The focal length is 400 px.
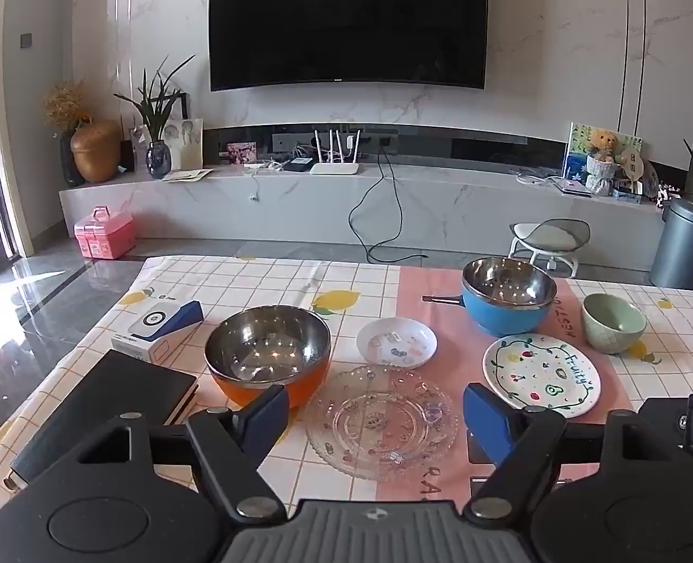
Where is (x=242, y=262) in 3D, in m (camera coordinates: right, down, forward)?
(-0.182, -0.035, 0.679)

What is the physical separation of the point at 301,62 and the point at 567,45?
114.1 centimetres

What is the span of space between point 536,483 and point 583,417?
1.214 feet

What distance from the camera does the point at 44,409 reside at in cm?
35.8

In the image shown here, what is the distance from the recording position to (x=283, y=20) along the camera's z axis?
1386 mm

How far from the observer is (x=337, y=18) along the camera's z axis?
1355 mm

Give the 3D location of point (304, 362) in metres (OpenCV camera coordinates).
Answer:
(-0.042, 0.081, 0.391)

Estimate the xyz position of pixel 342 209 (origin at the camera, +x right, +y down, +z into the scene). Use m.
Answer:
(-0.018, -0.293, 1.601)

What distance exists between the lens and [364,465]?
326 millimetres

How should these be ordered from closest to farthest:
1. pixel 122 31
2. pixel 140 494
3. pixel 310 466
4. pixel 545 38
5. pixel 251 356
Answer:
pixel 140 494, pixel 310 466, pixel 251 356, pixel 545 38, pixel 122 31

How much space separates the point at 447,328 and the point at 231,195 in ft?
4.533

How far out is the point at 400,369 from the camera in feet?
1.411

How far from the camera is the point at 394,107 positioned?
159.6 cm

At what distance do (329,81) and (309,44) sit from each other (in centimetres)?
19.0

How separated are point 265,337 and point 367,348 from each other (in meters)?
0.125

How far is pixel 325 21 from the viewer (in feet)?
4.486

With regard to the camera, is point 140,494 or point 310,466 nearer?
point 140,494

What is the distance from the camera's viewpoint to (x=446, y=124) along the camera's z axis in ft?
5.226

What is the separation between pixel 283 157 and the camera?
176.4 centimetres

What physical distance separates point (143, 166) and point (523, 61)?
1.875 m

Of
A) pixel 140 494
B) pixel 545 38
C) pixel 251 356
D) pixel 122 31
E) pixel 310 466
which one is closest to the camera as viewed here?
pixel 140 494

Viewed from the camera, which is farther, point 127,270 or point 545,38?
point 127,270

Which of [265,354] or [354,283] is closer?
[265,354]
